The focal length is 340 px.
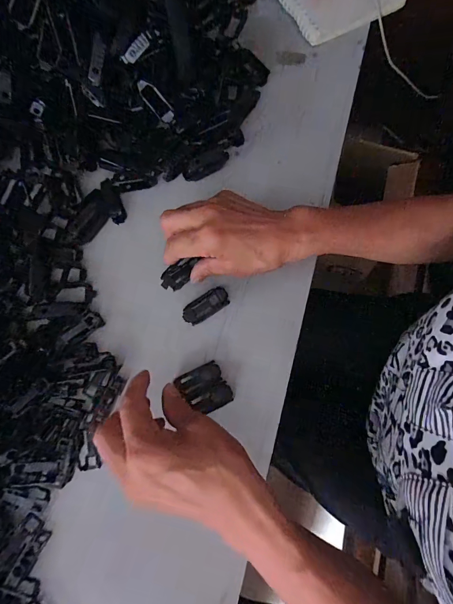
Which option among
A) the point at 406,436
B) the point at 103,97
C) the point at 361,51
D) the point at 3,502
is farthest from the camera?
the point at 361,51

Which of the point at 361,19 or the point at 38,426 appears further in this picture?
the point at 361,19

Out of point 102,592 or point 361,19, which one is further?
point 361,19

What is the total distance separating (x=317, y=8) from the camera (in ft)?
1.343

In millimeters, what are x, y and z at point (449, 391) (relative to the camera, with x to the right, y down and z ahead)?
(147, 59, 218)

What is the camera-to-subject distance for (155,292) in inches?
14.11

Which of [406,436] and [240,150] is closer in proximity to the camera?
[406,436]

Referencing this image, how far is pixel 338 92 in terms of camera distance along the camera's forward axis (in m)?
0.406

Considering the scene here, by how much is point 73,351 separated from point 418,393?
31.2 centimetres

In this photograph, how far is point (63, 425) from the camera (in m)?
0.337

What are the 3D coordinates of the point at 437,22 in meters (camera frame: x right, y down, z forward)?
(0.285, -0.378, 0.424)

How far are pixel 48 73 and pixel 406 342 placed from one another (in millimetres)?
436

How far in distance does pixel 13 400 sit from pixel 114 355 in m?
0.092

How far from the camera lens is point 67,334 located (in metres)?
0.343

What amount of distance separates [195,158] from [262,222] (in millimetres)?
143

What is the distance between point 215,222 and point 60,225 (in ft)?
0.657

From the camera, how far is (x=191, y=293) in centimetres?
35.3

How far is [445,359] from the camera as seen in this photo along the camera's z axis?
0.763 feet

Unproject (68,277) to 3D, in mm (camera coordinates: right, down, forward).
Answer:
(-167, -27, 368)

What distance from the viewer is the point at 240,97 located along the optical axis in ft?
1.258

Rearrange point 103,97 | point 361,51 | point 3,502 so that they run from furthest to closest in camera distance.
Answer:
point 361,51 > point 103,97 > point 3,502

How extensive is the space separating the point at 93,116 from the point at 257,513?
1.307 feet

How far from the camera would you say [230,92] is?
15.06 inches
